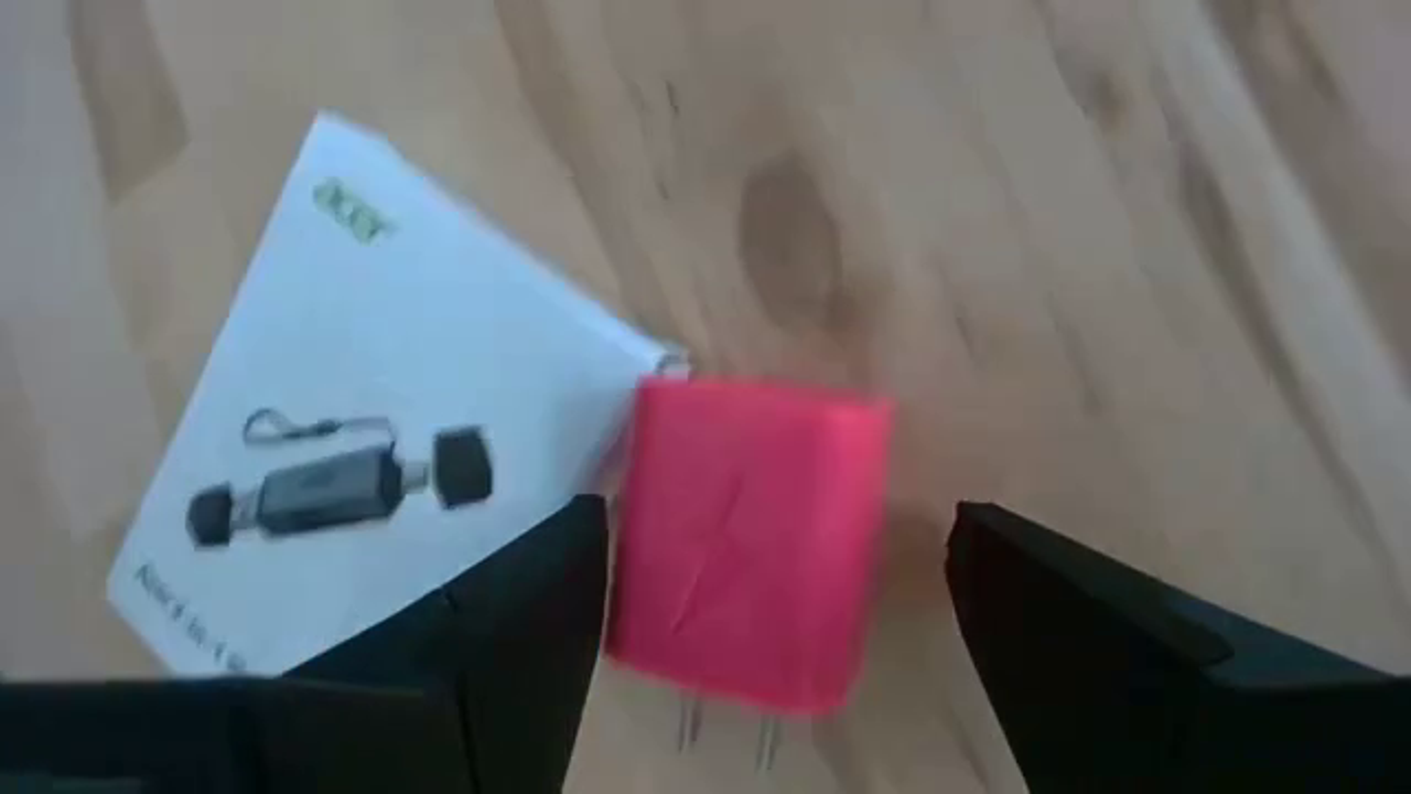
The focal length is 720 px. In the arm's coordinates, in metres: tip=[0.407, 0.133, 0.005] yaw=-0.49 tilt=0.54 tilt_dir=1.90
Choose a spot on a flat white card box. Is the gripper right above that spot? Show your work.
Flat white card box: at (364, 409)
Going straight down, the gripper lands at: (784, 522)
Gap right in the picture ≈ -0.076 m
Gap up in the picture ≈ 0.016 m
Picture right, in the arm's axes = (cos(yaw), sin(yaw)) = (cos(-0.49), sin(-0.49)) = (0.882, -0.471)
Picture up, in the arm's axes = (-sin(yaw), cos(yaw)) = (0.471, 0.882)
Move = gap right × picture right + gap up × picture up = -0.076 × (0.882, -0.471) + 0.016 × (0.471, 0.882) = (-0.059, 0.050) m
Target = tip + move = (0.407, 0.133) + (-0.059, 0.050) = (0.348, 0.183) m
Distance to move = √((-0.059)² + 0.050²) = 0.077 m
Lined up (within 0.02 m)? 0.077 ≥ 0.02, so no
